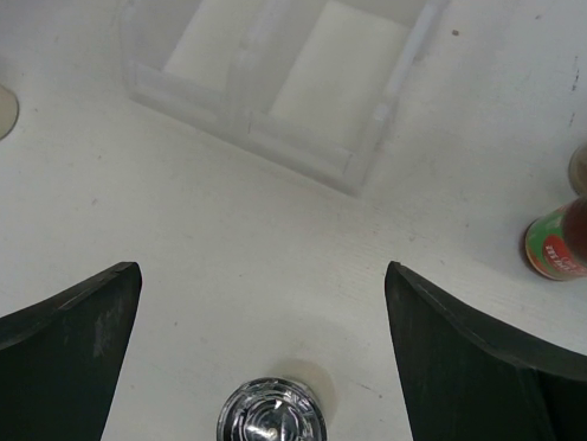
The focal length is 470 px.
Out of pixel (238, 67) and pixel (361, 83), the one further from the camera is pixel (361, 83).
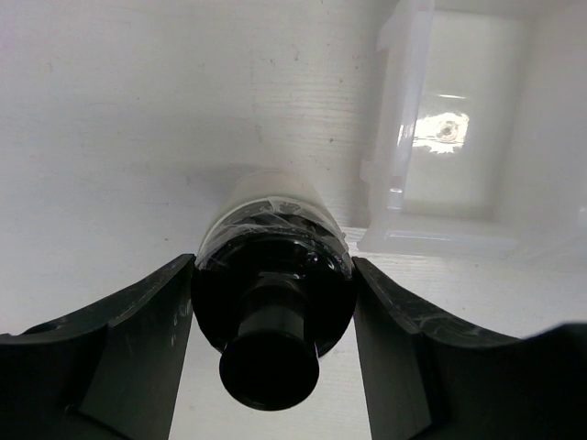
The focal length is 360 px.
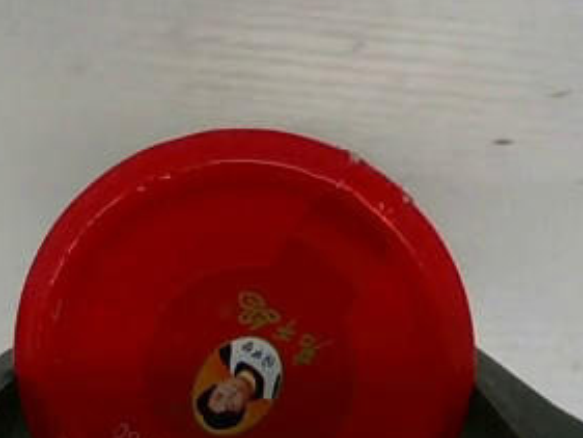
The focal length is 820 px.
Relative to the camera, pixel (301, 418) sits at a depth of 4.5 in.
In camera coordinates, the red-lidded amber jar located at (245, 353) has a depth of 4.5 in.
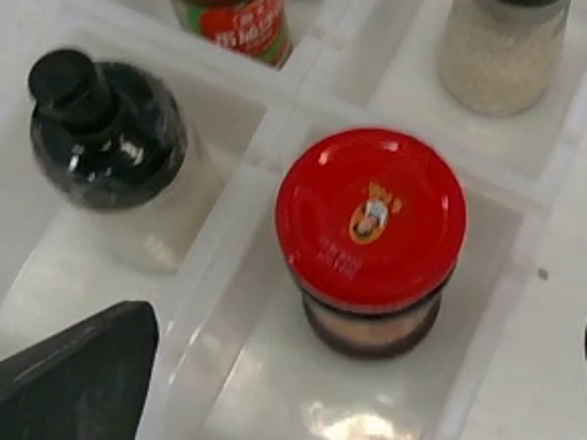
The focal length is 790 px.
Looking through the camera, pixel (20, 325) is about 16.3 in away.
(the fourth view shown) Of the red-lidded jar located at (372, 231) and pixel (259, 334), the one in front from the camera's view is the red-lidded jar located at (372, 231).
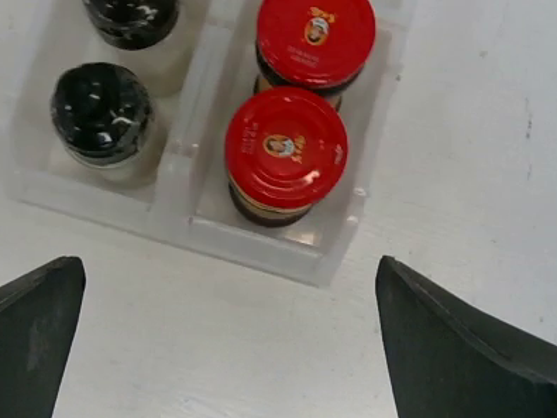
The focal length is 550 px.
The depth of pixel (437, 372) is 4.1 in.
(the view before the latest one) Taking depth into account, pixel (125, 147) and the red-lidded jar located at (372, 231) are 4.1 in apart.
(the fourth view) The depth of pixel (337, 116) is 13.6 in.
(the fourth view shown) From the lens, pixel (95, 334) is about 5.1 in away.
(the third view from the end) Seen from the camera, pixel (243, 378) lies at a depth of 4.5 in.
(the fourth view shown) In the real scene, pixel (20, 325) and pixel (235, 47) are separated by 6.9 in, point to point.
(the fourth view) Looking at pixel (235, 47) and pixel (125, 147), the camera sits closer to pixel (125, 147).
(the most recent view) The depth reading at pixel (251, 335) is 16.3 in.
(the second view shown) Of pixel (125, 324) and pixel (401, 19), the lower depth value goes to pixel (125, 324).
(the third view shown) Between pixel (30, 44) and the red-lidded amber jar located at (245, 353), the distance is 6.4 in.
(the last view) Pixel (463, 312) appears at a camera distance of 4.2 in.
